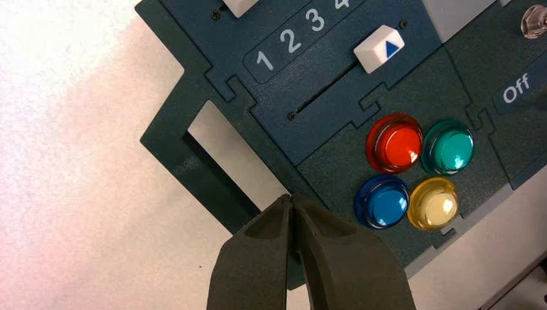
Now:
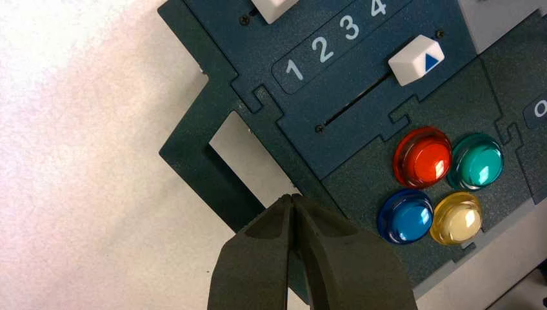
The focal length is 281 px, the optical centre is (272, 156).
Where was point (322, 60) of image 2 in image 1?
[291, 51]
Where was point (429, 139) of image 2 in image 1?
[400, 125]
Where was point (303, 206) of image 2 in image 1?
on the gripper
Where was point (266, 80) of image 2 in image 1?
[238, 70]
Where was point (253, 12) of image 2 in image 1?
[223, 8]
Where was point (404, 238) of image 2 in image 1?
[381, 223]
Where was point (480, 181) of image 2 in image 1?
[455, 166]
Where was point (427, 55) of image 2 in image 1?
[387, 42]
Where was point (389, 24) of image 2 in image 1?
[353, 15]
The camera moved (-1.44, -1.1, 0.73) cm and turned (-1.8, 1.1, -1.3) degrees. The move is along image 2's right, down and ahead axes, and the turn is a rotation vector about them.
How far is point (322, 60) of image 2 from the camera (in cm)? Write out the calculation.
In image 1: (291, 51)
Lens distortion: small
Corrected for the turn = (291, 51) rotated by (1.8, -1.1, 1.3) degrees = (288, 41)
Shift in x = 288 - 322 = -34 px
Pixels from centre = 288 - 272 = 16 px
Depth = (focal length · move right - pixels from centre · move ahead) / shift = (281 · (-1.44) - 16 · 0.73) / (-34) = (-404.64 - 11.68) / (-34) = -416.32 / (-34) = 12.2 cm
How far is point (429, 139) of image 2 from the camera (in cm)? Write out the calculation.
In image 1: (400, 125)
Lens distortion: small
Corrected for the turn = (400, 125) rotated by (1.8, -1.1, 1.3) degrees = (395, 119)
Shift in x = 395 - 429 = -34 px
Pixels from centre = 395 - 272 = 123 px
Depth = (focal length · move right - pixels from centre · move ahead) / shift = (281 · (-1.44) - 123 · 0.73) / (-34) = (-404.64 - 89.79) / (-34) = -494.43 / (-34) = 14.5 cm
